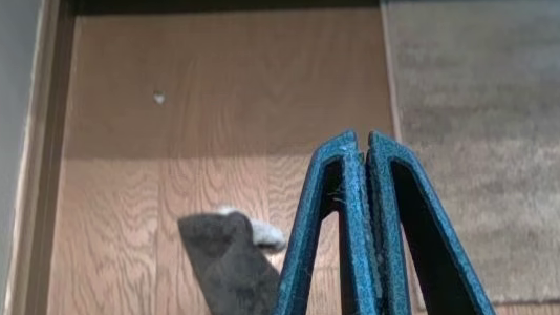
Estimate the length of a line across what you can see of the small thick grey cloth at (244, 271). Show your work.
Real size ≈ 7.3 cm
Endpoints: (201, 289), (269, 262)
Size in pixels = √((269 - 201)² + (289 - 262)²) = 73 px
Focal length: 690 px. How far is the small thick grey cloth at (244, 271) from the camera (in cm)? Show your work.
Depth = focal length × real size / size in pixels = 690 × 7.3 / 73 = 69.0 cm
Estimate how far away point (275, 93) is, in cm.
84.0
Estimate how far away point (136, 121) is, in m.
0.822
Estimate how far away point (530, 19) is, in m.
0.884
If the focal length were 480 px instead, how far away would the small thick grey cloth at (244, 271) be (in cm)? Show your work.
Depth = focal length × real size / size in pixels = 480 × 7.3 / 73 = 48.0 cm
